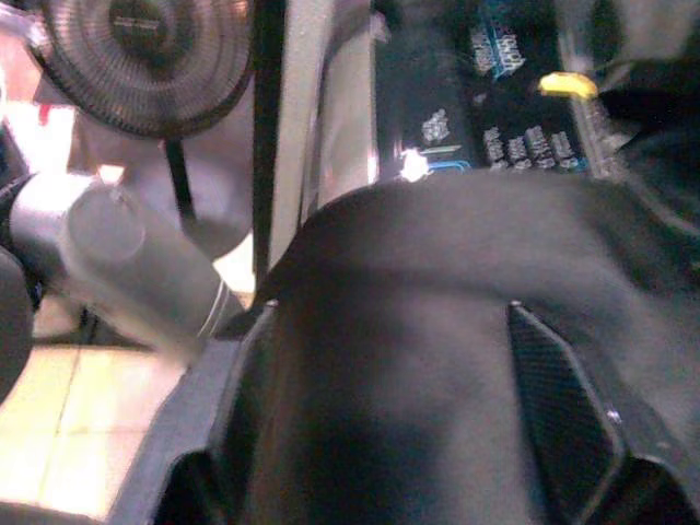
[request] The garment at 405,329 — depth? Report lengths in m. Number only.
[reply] 0.110
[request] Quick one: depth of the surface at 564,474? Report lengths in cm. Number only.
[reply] 7.9
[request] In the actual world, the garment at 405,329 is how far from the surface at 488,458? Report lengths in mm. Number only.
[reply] 34
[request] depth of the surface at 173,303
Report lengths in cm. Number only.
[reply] 37.2
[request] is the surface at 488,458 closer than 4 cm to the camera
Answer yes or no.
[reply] No
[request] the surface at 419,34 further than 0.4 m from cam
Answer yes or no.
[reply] No
